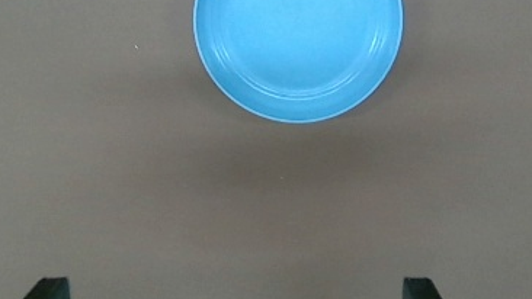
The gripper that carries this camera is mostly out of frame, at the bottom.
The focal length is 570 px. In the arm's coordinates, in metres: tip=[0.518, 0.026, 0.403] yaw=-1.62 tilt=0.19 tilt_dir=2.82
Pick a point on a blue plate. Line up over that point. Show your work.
Blue plate: at (298, 21)
Going straight down, the gripper lands at: (283, 31)
Error right in the image ≈ 0.015 m
Error up in the image ≈ 0.011 m
Image right, in the arm's axes = (cos(yaw), sin(yaw)) = (cos(-1.62), sin(-1.62)) = (-0.049, -0.999)
Image up, in the arm's axes = (-sin(yaw), cos(yaw)) = (0.999, -0.049)
Move = error right × image right + error up × image up = 0.015 × (-0.049, -0.999) + 0.011 × (0.999, -0.049) = (0.010, -0.016) m
Target = tip + move = (0.518, 0.026) + (0.010, -0.016) = (0.528, 0.010) m
Distance to move = √(0.010² + (-0.016)²) = 0.019 m
Lined up before moving (within 0.02 m)? 0.019 < 0.02, so yes
